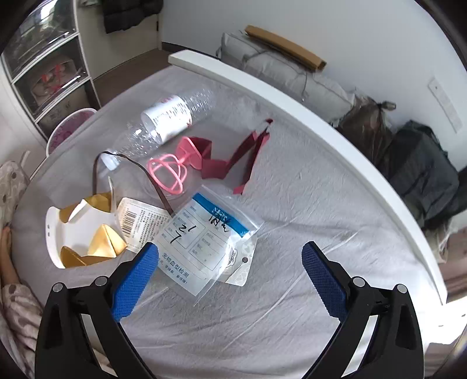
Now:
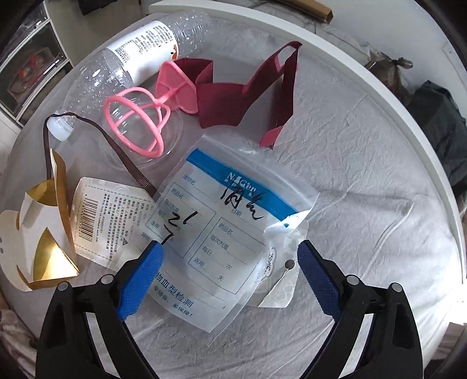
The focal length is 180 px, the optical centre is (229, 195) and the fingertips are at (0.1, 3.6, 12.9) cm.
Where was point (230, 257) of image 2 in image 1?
[211, 250]
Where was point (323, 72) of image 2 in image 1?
[291, 136]
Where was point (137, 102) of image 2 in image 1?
[167, 161]
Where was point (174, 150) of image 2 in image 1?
[186, 191]
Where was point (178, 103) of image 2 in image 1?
[190, 161]
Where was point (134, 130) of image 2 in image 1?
[162, 174]
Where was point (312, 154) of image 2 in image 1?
[267, 198]
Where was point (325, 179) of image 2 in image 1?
[274, 214]
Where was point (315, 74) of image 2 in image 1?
[283, 138]
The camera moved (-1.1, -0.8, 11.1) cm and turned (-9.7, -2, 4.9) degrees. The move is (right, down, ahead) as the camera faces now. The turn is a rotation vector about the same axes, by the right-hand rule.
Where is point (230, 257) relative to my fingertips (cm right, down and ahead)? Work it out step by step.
Same point in image 1: (211, 250)
Lens distortion: small
Without the rotation = (211, 250) rotated by (9.7, 2, -4.9) degrees = (221, 219)
Disparity in y = 219 - 257 = -38 px
Pixels from centre = 219 - 195 = 24 px
Depth = (focal length * move down - pixels from centre * move ahead) / disparity = (180 * (-0.8) - 24 * 11.1) / (-38) = (-144 - 266.4) / (-38) = -410.4 / (-38) = 10.8 cm
Right of the camera ~ 0.1 cm
Down from the camera ~ 3.9 cm
From the fingertips = (right, down, depth) - fingertips = (0.1, 3.9, 10.8) - (0.1, 3.6, 12.9) = (0.0, 0.3, -2.1) cm
Between the fingers? yes
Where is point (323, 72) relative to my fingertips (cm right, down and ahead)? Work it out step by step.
Same point in image 1: (291, 136)
Lens distortion: too large to triangulate
Estimated depth ~ 17.7 cm
Right of the camera ~ 12.7 cm
Down from the camera ~ -16.6 cm
From the fingertips = (right, down, depth) - fingertips = (12.7, -16.6, 17.7) - (0.1, 3.6, 12.9) = (12.6, -20.2, 4.8) cm
Between the fingers? no
